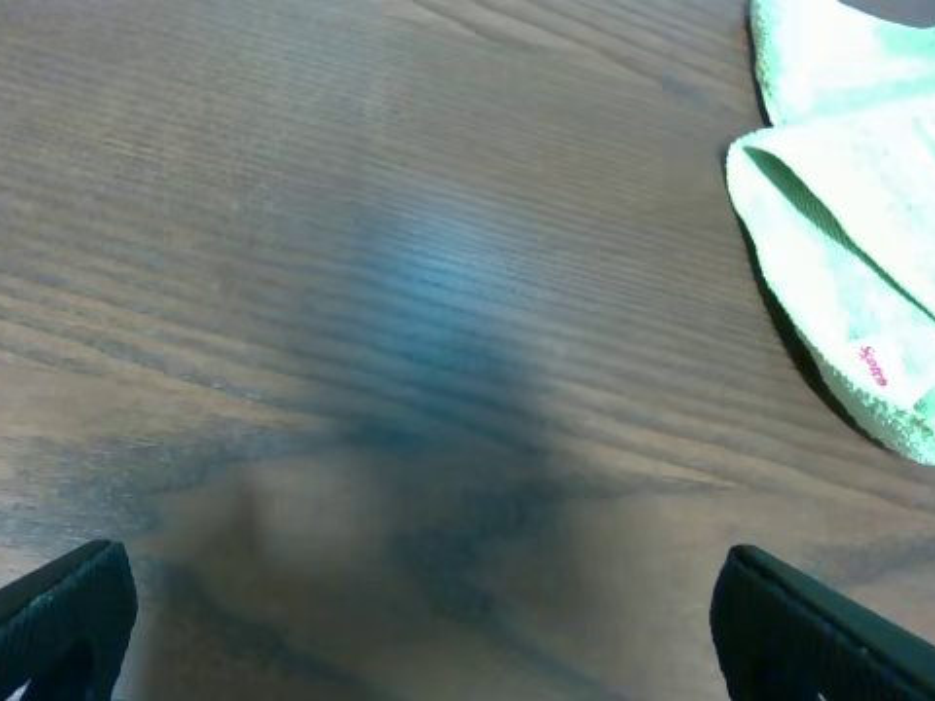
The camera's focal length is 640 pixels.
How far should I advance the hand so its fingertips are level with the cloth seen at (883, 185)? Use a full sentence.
The cloth seen at (883, 185) lies ahead of the gripper tips, along the gripper axis, by 215 mm.
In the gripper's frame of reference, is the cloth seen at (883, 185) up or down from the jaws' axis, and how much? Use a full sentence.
Looking through the wrist camera, the vertical separation between the gripper's forward line and the cloth seen at (883, 185) is 15 mm up.
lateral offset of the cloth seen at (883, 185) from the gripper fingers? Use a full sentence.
The TCP must translate sideways to align with the cloth seen at (883, 185), by 209 mm right.
